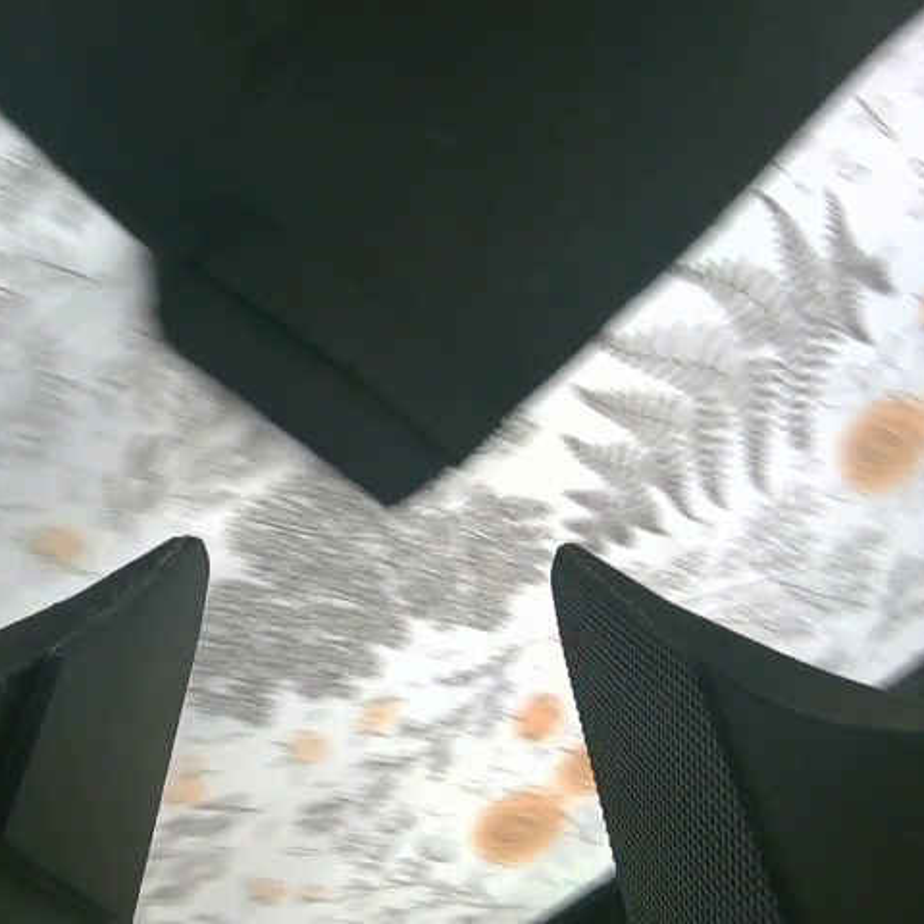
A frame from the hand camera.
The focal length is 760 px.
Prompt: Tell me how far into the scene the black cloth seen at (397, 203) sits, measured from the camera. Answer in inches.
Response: 8.6

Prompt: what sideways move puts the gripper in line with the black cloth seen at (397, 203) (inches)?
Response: right by 0.2

